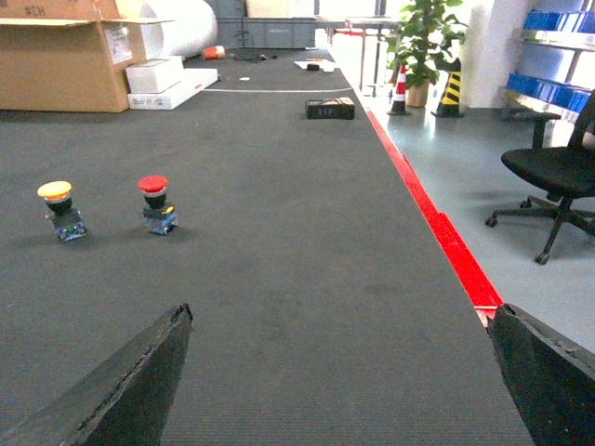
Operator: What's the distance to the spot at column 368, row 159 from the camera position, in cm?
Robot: About 83.4 cm
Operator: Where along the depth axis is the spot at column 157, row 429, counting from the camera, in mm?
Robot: About 83 mm
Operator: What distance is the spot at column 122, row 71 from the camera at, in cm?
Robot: About 114.5 cm
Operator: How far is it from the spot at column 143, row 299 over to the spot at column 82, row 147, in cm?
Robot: About 63.8 cm
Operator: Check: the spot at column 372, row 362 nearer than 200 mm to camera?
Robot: No
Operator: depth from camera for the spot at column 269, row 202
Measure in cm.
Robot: About 64.7 cm
